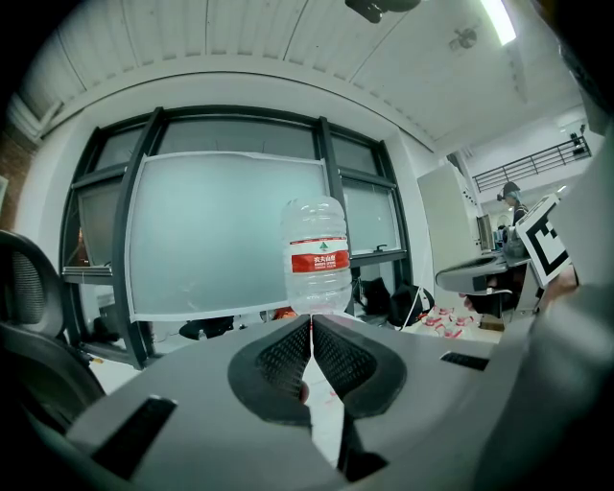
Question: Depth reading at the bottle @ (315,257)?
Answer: 0.426 m.

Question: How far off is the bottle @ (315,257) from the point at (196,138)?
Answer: 1.420 m.

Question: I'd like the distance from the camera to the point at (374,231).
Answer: 1.379 m.

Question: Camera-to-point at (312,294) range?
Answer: 0.426 m.

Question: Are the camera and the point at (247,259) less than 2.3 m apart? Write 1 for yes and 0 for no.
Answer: 1

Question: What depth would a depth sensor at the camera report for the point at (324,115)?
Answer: 1.205 m.

